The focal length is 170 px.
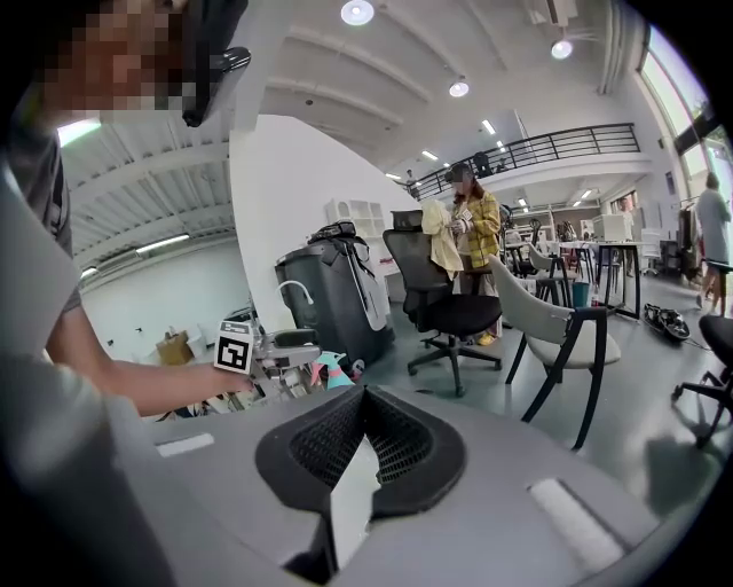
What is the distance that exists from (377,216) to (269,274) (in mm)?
2190

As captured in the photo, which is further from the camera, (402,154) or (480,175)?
(402,154)

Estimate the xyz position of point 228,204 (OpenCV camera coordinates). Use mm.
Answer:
(-2616, -1676, 2452)

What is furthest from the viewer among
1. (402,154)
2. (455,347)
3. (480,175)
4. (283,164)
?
(402,154)

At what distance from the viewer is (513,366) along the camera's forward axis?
30.99 inches

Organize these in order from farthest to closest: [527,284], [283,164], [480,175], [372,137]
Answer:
[372,137], [480,175], [283,164], [527,284]

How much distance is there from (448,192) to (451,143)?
2.719 metres

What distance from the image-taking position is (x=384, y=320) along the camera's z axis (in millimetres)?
1539

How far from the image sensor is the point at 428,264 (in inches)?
46.95

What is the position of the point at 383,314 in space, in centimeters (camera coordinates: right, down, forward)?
(12.2, 17.8, 153.4)

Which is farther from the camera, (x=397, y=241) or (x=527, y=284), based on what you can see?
(x=397, y=241)

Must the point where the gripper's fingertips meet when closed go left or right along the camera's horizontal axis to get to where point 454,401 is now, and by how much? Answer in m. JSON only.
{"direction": "right", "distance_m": 0.480}

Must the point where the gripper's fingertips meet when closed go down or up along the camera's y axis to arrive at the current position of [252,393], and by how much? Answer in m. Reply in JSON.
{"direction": "down", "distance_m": 0.143}

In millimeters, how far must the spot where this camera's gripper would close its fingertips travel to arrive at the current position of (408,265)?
1097

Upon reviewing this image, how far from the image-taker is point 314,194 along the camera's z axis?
2290 mm

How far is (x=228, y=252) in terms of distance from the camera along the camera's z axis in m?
3.578

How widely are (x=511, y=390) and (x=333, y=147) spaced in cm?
383.2

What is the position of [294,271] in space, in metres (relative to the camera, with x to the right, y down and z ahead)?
(-0.558, -0.178, 1.224)

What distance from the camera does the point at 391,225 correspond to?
3203mm

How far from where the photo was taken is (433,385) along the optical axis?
0.987 metres

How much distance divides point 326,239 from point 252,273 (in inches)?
26.62

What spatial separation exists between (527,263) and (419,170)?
278.73 inches

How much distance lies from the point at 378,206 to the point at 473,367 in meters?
2.806

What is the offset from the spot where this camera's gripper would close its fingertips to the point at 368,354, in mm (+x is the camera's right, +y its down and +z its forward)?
(-4, 433, 1249)

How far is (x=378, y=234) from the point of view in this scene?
2893mm

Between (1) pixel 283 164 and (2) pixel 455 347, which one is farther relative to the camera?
(1) pixel 283 164

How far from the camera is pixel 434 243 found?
113.6cm
